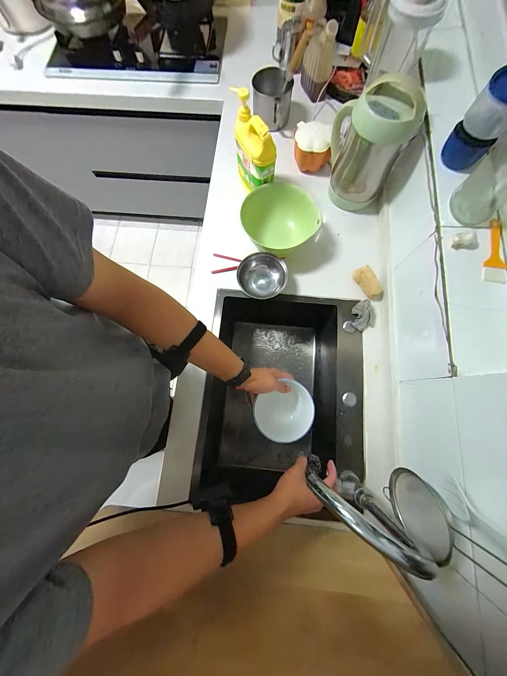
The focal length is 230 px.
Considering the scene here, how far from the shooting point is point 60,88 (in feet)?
2.93

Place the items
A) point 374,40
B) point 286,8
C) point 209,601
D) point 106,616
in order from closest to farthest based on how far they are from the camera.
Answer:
point 106,616 < point 209,601 < point 374,40 < point 286,8

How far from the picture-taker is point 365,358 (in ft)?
2.15

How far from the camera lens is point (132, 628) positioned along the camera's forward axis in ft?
1.11

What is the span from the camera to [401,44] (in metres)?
0.55

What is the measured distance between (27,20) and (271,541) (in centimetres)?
190.2

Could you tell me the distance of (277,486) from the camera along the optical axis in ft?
1.36

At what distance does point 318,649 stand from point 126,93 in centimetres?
161.7

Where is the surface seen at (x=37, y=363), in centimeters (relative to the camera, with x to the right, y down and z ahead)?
(-20.2, 2.4, 21.3)

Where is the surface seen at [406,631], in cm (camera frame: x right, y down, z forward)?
(23.1, 44.2, 34.3)

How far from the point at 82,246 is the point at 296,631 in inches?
23.97

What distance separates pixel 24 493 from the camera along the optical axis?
0.21m

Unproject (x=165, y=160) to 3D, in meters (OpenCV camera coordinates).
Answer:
(-0.448, -0.904, 1.160)

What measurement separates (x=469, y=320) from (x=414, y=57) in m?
0.73

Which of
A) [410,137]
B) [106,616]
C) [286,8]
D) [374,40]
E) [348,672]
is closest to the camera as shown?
[106,616]

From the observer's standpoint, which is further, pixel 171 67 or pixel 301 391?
pixel 171 67

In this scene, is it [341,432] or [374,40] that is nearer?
[341,432]

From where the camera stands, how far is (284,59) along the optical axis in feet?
2.93

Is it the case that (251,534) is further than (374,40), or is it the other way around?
(374,40)

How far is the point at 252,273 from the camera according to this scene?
71.0 centimetres

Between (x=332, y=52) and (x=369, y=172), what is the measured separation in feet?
1.93

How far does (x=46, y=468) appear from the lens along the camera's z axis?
0.762 feet

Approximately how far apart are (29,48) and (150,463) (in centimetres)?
177.3
